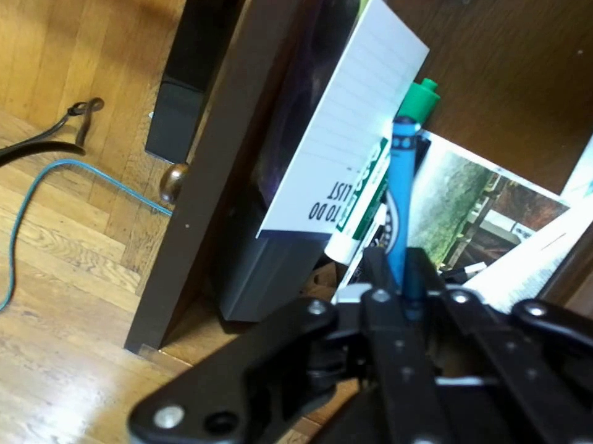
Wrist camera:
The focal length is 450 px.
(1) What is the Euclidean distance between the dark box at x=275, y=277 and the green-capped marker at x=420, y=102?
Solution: The distance is about 13.7 centimeters.
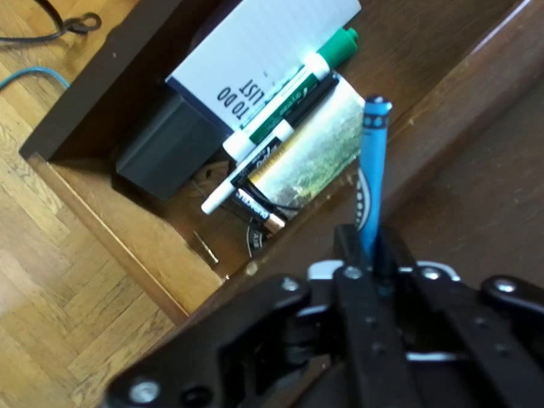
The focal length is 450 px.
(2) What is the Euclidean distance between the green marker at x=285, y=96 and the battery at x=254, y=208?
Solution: The distance is about 8.4 centimeters.
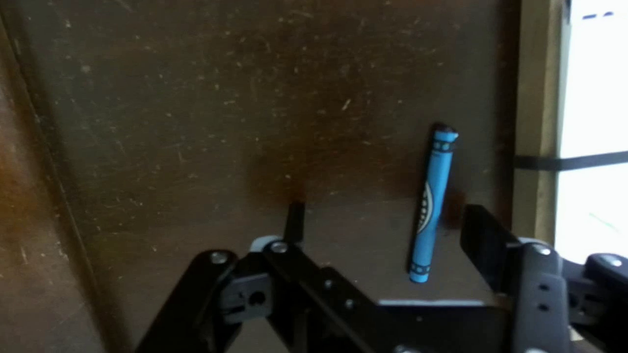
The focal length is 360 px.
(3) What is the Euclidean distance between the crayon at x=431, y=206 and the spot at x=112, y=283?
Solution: The distance is about 15.3 centimeters.
